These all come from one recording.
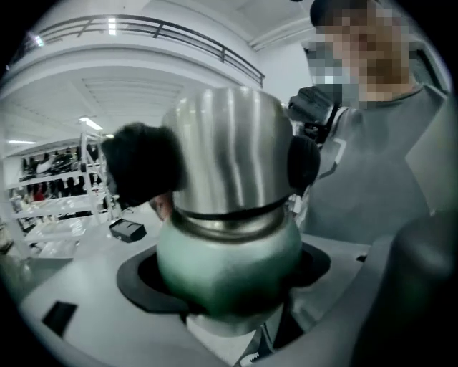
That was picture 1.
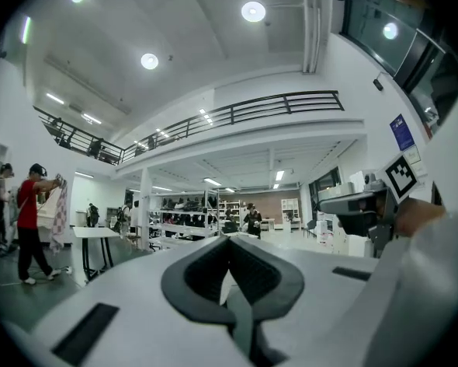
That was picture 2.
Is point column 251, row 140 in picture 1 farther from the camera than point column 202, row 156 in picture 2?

no

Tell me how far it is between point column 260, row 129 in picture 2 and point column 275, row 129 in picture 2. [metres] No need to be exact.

0.28

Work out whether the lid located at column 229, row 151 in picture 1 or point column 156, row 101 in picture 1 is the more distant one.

point column 156, row 101 in picture 1

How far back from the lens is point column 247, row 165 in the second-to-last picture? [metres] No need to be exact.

0.08

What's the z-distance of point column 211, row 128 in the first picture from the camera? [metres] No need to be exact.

0.08

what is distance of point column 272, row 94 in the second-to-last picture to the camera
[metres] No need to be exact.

2.28

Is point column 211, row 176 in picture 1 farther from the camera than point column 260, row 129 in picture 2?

no

